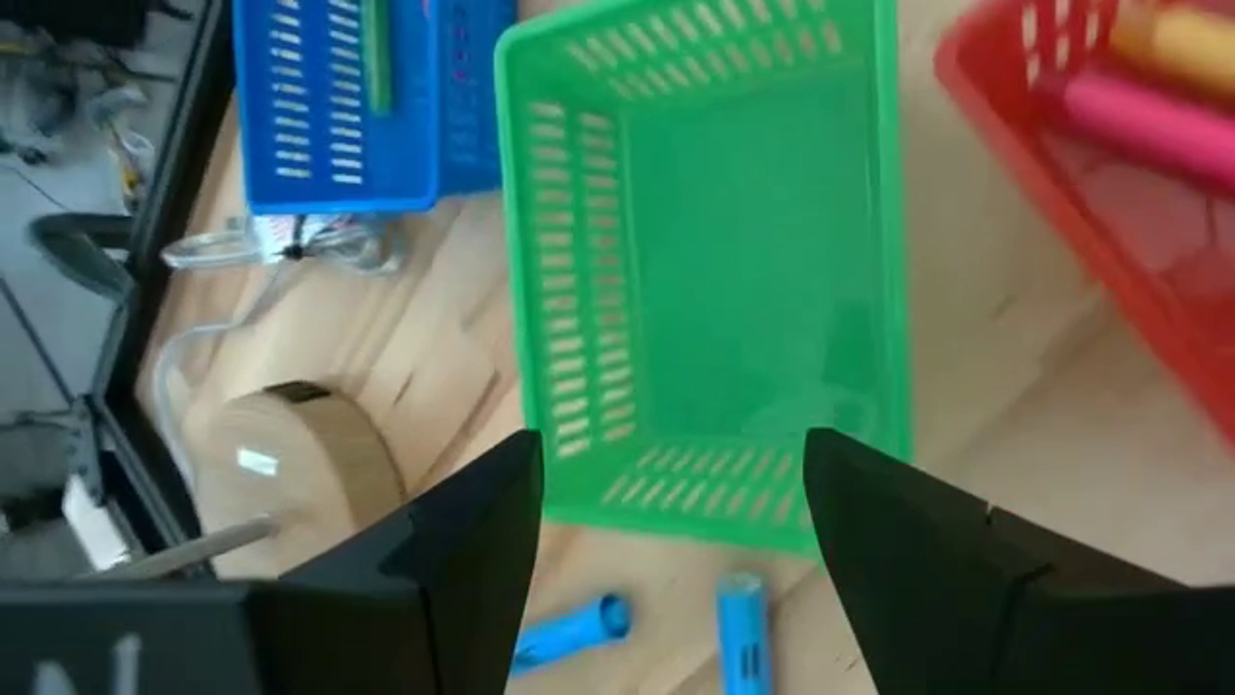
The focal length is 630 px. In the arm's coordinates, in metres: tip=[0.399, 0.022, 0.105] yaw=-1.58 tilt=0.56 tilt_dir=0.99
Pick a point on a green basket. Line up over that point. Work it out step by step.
Green basket: at (703, 251)
Where the gripper would land: (811, 393)
Offset right in the image ≈ -0.038 m
Offset up in the image ≈ 0.049 m
Image right, in the arm's axes = (cos(yaw), sin(yaw)) = (cos(-1.58), sin(-1.58)) = (-0.009, -1.000)
Image up, in the arm's axes = (-sin(yaw), cos(yaw)) = (1.000, -0.009)
Move = offset right × image right + offset up × image up = -0.038 × (-0.009, -1.000) + 0.049 × (1.000, -0.009) = (0.049, 0.038) m
Goal = tip + move = (0.399, 0.022) + (0.049, 0.038) = (0.448, 0.060) m
Distance to move = √(0.049² + 0.038²) = 0.062 m
Lined up before moving (within 0.02 m)? 0.062 ≥ 0.02, so no
